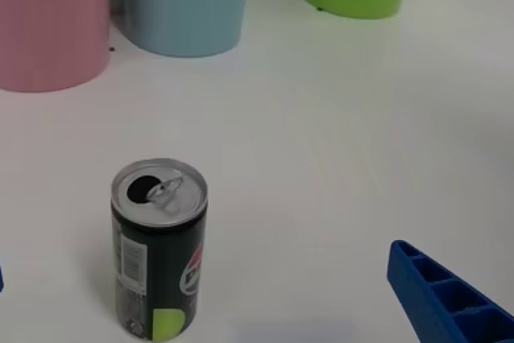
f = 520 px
Query: How long is the can located at (160,252) in reality (cm)? Digits only.
Result: 11.2
Query: Any idea how wide the can located at (160,252) is (cm)? Digits only.
Result: 4.8
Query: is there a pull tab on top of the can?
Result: yes, there is
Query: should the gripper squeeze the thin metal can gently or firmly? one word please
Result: gently
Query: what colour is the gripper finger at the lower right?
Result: the gripper finger is blue.
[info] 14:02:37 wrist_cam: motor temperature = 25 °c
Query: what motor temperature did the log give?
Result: the log gave a motor temperature of 25 °c.
